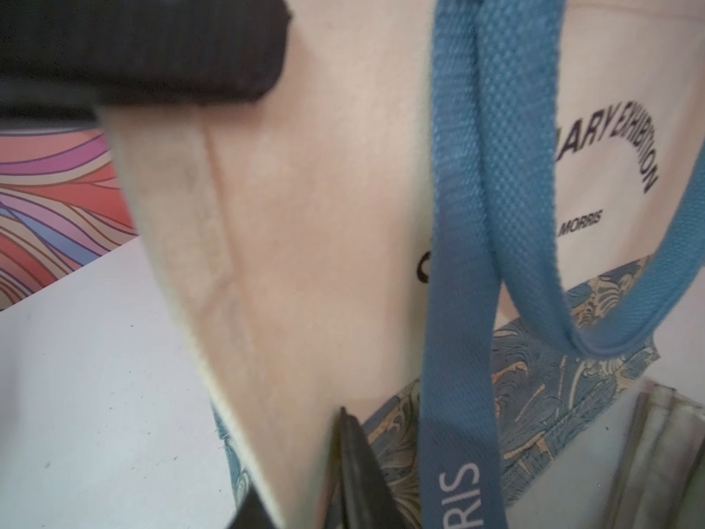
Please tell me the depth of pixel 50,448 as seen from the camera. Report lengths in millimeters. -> Roughly 264 mm.
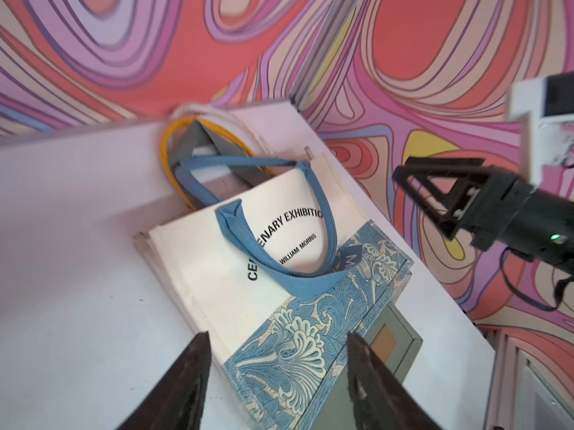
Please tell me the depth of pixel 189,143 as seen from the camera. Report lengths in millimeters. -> Roughly 376 mm.
